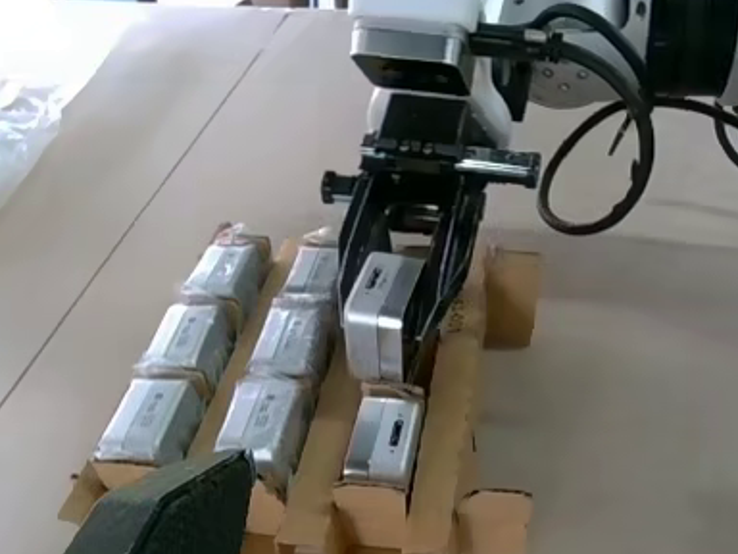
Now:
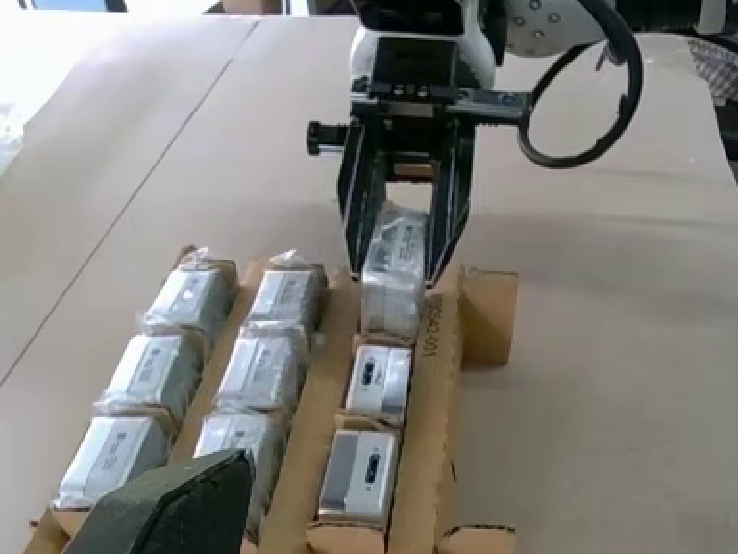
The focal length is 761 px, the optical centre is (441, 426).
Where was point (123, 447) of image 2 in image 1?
[161, 406]
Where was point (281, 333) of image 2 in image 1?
[312, 306]
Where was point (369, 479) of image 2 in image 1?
[393, 443]
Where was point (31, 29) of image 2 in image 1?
[63, 17]
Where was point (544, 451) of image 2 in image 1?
[562, 425]
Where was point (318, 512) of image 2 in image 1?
[343, 472]
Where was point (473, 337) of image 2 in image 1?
[497, 316]
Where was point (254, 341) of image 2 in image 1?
[286, 312]
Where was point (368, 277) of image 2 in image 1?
moved
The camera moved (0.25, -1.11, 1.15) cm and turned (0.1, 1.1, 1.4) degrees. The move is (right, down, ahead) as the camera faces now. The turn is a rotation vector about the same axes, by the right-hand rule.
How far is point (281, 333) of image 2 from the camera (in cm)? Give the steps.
Same point in image 1: (312, 306)
Lens distortion: small
With the camera's turn undone = (312, 306) rotated by (-0.1, -1.1, -1.4) degrees = (294, 310)
Shift in y = 310 − 333 = -23 px
Pixels from centre = 310 − 426 = -116 px
Depth = (focal length × move down − pixels from centre × move ahead) ÷ shift = (761 × (-1.11) − (-116) × 1.15) ÷ (-23) = (-844.71 − (-133.4)) ÷ (-23) = -711.31 ÷ (-23) = 30.9 cm
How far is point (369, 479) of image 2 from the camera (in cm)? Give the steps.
Same point in image 1: (393, 443)
Lens distortion: small
With the camera's turn undone = (393, 443) rotated by (-0.1, -1.1, -1.4) degrees = (379, 446)
Shift in y = 446 − 479 = -33 px
Pixels from centre = 446 − 426 = 20 px
Depth = (focal length × move down − pixels from centre × move ahead) ÷ shift = (761 × (-1.11) − 20 × 1.15) ÷ (-33) = (-844.71 − 23) ÷ (-33) = -867.71 ÷ (-33) = 26.3 cm
